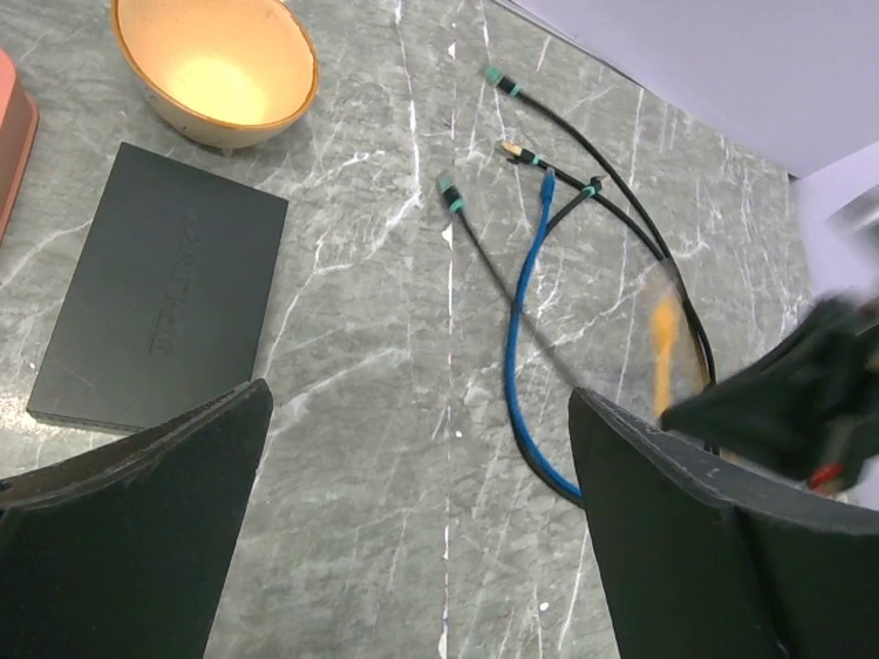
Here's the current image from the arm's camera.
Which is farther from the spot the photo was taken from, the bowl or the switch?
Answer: That's the bowl.
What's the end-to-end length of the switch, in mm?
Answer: It comes to about 158 millimeters.
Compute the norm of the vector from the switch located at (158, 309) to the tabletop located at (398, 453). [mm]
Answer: Roughly 176 millimeters.
